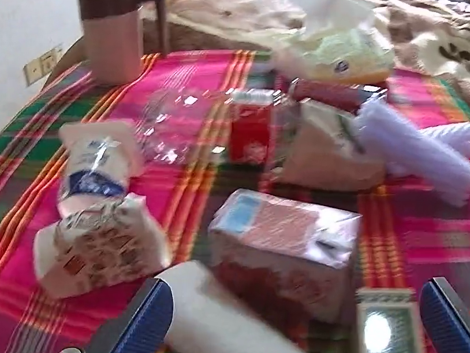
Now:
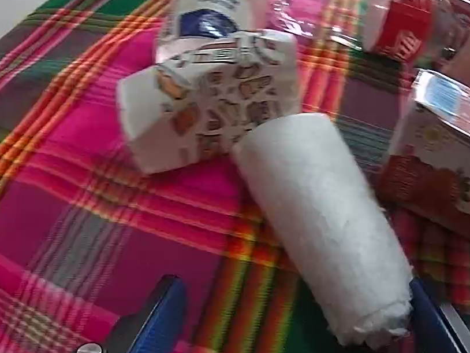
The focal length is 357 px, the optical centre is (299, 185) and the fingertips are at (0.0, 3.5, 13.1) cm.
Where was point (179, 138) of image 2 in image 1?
[73, 277]
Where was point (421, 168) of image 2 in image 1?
[241, 270]
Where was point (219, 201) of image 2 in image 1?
[111, 314]
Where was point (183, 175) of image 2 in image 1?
[86, 298]
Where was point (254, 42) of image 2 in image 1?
[113, 210]
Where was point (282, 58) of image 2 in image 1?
[133, 221]
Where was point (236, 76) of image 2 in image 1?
[103, 236]
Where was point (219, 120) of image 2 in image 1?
[101, 263]
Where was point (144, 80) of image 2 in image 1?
[49, 234]
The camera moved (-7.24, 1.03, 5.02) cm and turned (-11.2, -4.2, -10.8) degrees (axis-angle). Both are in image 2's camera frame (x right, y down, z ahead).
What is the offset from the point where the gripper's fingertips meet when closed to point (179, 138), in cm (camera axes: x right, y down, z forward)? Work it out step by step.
Same point in image 1: (73, 277)
Lens distortion: too large to triangulate
Depth by eye ~ 13.6 cm
Right of the camera ~ -4.8 cm
Down from the camera ~ -1.9 cm
Offset = (right, down, depth) - fingertips = (-4.8, -1.9, 13.6) - (0.0, 3.5, 13.1) = (-4.8, -5.4, 0.5) cm
Would the fingertips close on that exact spot? no
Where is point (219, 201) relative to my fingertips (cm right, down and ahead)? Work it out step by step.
Same point in image 1: (111, 314)
Lens distortion: too large to triangulate
Depth by eye ~ 14.5 cm
Right of the camera = (x - centre x) * depth / focal length = (219 - 299) * 14.5 / 357 = -3.2 cm
Down from the camera = (y - centre y) * depth / focal length = (201 - 185) * 14.5 / 357 = 0.6 cm
Offset = (right, down, depth) - fingertips = (-3.2, 0.6, 14.5) - (0.0, 3.5, 13.1) = (-3.2, -2.9, 1.4) cm
Would the fingertips close on that exact spot? no
